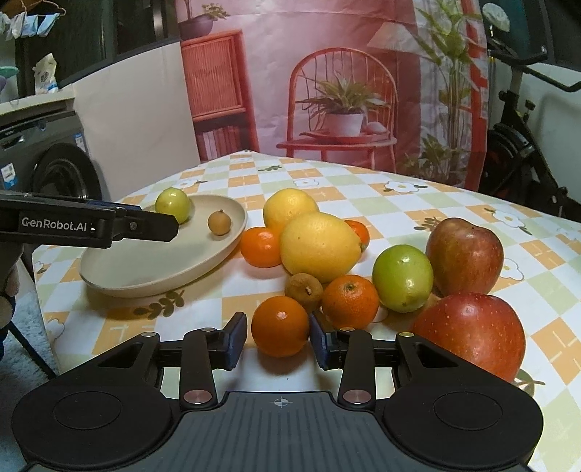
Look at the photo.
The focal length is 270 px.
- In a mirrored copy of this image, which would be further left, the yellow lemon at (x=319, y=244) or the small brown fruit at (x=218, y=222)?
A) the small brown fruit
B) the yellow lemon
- B
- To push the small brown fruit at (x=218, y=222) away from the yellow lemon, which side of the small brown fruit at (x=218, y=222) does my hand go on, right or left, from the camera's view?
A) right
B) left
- A
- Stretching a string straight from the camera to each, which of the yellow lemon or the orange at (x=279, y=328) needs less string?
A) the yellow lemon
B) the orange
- B
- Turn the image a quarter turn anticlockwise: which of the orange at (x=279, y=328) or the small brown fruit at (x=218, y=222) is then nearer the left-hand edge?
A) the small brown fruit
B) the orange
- A
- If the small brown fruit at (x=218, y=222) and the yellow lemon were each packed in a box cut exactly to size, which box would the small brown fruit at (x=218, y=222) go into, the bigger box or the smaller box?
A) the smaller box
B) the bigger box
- A
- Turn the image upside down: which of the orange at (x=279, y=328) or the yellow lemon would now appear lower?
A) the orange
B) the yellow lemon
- B
